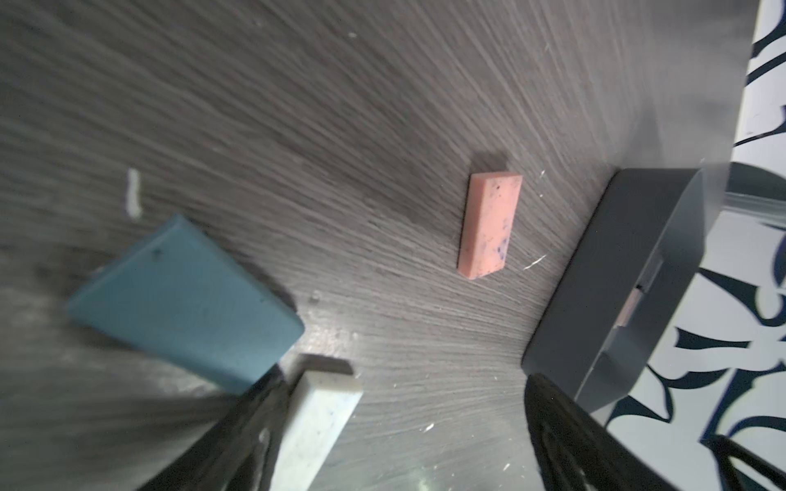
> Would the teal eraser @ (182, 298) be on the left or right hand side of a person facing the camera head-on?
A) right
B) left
A
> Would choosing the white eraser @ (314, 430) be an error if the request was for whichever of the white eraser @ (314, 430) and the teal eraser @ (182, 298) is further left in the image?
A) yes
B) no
A
